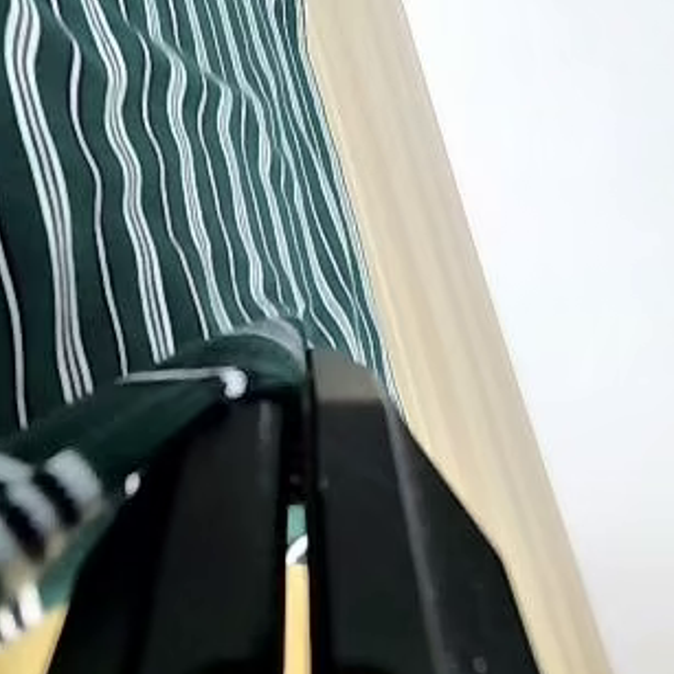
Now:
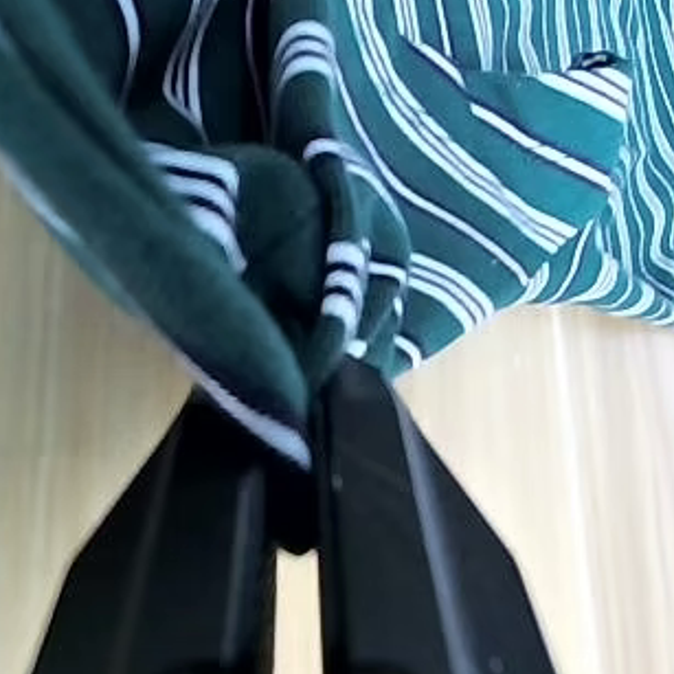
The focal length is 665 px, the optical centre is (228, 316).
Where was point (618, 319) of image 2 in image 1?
hidden
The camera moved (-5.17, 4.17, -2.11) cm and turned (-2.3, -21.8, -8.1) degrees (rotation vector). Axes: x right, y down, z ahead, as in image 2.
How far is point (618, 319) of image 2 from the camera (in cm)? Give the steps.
In image 1: hidden, so can't triangulate
Estimated depth ≈ 27.6 cm
